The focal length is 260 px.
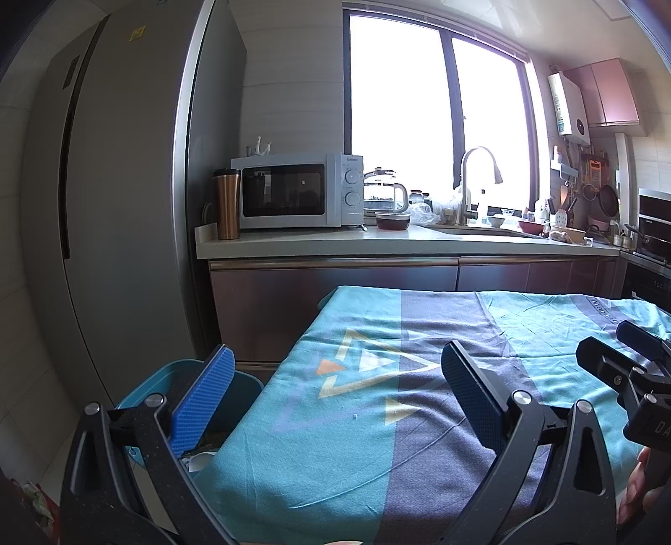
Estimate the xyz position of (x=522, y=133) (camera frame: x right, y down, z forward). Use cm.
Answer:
(133.4, -99.5, 130.0)

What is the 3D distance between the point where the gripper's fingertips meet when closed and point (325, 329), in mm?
237

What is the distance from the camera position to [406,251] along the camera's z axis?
69.0 cm

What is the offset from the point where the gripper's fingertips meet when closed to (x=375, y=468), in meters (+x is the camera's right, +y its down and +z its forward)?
(0.029, 0.113, 0.021)

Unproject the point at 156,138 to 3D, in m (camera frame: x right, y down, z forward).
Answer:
(-0.440, -0.325, 0.451)

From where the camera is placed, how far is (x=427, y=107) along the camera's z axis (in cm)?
121.0

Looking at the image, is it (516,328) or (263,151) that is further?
(263,151)

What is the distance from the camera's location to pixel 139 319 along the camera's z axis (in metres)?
0.56

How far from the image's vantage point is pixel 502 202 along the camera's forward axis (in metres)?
1.41

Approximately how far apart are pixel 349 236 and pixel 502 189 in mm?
1331

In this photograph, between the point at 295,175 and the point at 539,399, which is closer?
the point at 539,399

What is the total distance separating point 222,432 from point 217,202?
0.58m

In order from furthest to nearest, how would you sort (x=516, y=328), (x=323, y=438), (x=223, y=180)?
(x=223, y=180), (x=516, y=328), (x=323, y=438)

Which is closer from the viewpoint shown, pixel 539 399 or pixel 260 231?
pixel 539 399

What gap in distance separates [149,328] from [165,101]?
606 mm

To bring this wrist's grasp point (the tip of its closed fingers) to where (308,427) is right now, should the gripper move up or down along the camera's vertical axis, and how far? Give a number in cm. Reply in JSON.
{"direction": "down", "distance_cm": 9.9}

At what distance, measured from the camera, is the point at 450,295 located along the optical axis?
0.49m

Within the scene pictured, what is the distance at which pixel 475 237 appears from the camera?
2.459 ft

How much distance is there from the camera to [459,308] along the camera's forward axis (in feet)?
1.42

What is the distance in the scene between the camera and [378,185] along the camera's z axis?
107.1 cm

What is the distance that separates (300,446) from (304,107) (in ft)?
4.19

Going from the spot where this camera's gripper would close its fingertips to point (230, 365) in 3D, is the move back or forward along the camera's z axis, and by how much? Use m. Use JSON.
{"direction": "back", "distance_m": 0.027}

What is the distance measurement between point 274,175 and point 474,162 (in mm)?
1046

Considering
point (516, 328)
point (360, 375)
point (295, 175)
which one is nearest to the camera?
point (360, 375)

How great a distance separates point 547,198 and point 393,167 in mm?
1158

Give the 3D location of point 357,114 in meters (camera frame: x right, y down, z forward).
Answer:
(0.108, -0.844, 1.199)

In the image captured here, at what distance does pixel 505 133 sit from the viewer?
1.29m
